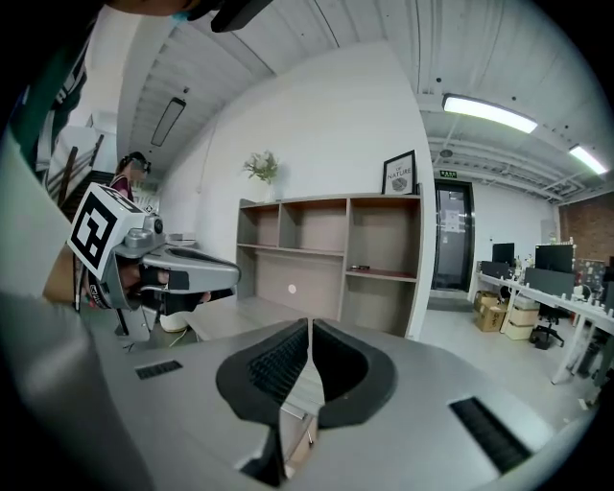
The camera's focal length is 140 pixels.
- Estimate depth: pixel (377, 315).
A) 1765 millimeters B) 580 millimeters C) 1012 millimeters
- B) 580 millimeters
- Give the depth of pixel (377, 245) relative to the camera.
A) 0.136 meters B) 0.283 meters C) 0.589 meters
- C) 0.589 meters
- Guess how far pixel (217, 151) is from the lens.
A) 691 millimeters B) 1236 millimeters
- B) 1236 millimeters
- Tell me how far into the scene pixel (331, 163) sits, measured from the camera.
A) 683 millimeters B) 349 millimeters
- A) 683 millimeters
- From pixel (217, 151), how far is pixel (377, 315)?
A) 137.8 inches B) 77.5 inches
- B) 77.5 inches
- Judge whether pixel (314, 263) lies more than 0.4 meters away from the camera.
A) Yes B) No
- A) Yes
